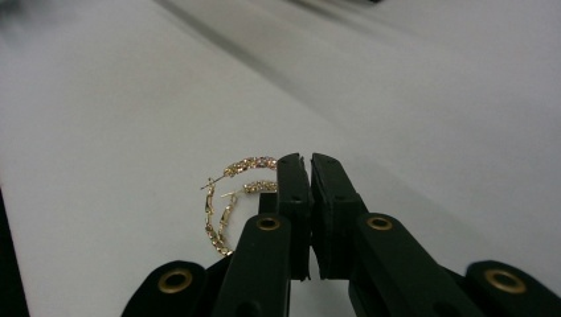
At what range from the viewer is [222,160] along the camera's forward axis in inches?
6.39

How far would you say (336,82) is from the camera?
0.17 metres

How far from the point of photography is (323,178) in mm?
88

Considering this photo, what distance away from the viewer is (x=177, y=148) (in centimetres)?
17.4

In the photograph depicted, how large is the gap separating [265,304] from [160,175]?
13.7 cm

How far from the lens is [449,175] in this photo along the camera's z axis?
131 millimetres

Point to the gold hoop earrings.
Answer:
(221, 198)

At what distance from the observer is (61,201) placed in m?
0.17

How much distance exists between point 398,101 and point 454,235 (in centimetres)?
7.6

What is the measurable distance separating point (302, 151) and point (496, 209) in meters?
0.09

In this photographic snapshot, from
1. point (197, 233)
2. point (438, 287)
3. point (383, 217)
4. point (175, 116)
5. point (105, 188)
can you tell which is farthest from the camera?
point (175, 116)

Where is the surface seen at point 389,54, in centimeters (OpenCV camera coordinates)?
(6.8, -6.4, 17.8)

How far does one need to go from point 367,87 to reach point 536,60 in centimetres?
8.9

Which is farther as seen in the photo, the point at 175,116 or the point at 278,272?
the point at 175,116

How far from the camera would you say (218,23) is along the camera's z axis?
237 millimetres

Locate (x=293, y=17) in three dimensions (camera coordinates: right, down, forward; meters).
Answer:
(0.010, -0.108, 0.220)

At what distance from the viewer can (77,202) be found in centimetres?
16.8

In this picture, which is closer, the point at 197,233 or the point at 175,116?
the point at 197,233
